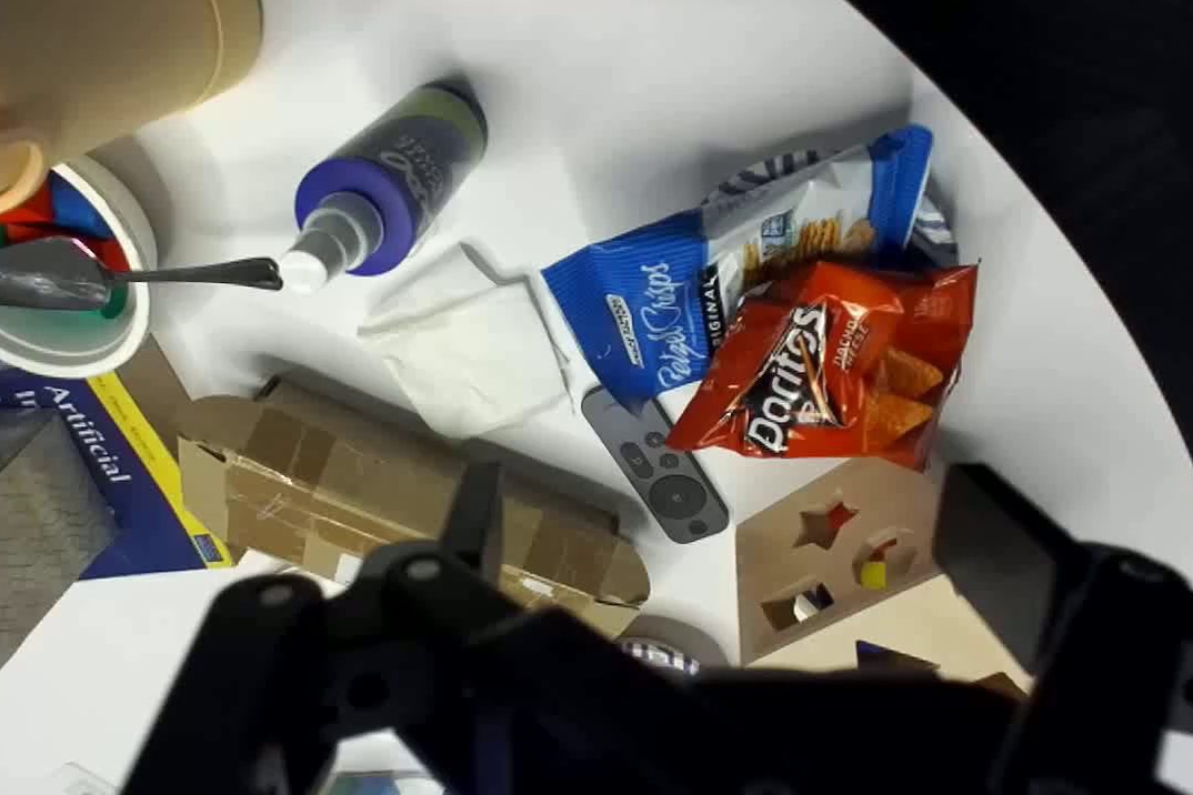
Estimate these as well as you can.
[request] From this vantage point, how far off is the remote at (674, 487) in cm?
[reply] Approximately 55.2 cm
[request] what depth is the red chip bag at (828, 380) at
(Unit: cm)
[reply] Approximately 41.0 cm
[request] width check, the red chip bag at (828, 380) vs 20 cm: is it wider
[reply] No
